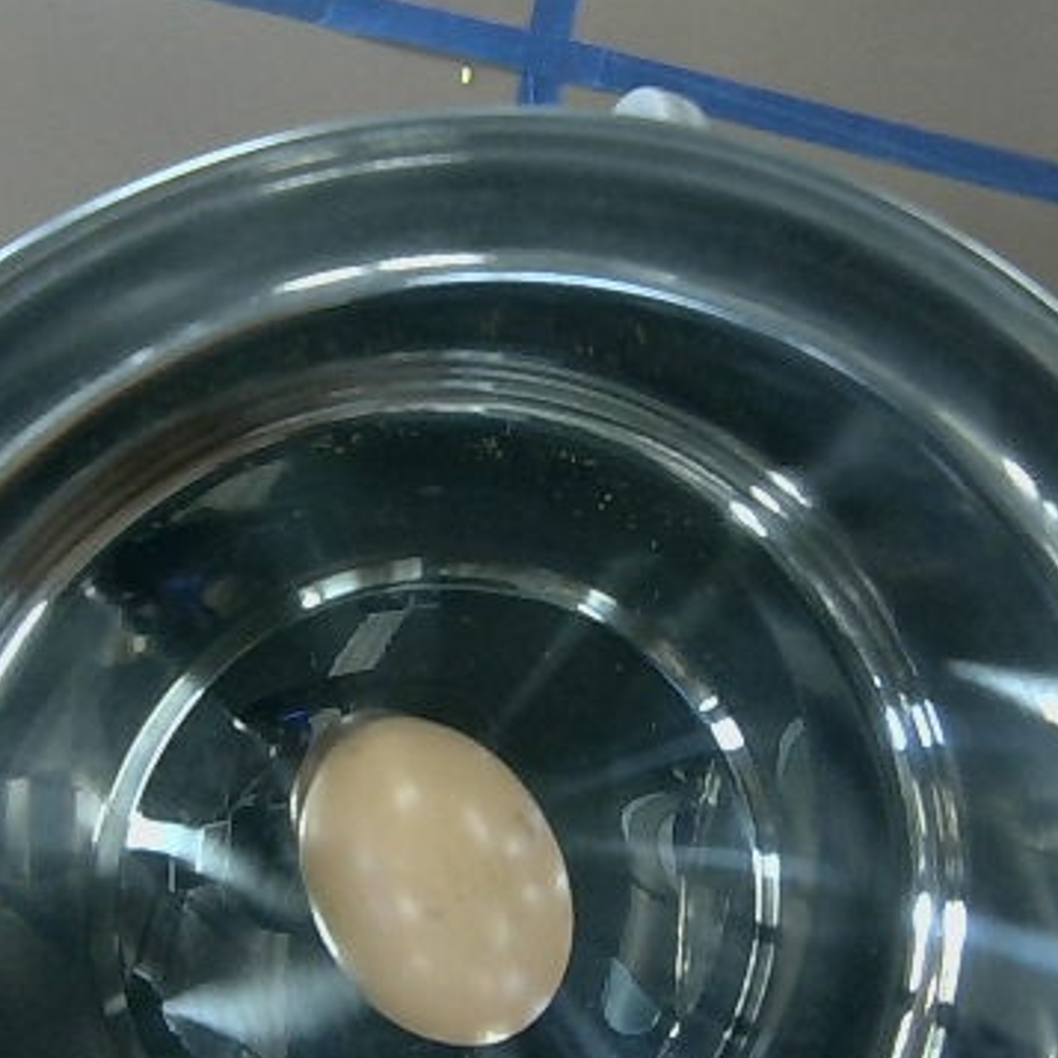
| real length of the egg | 6.1 cm |
| the egg aperture needed | 4.3 cm |
| lens-to-egg distance | 23.0 cm |
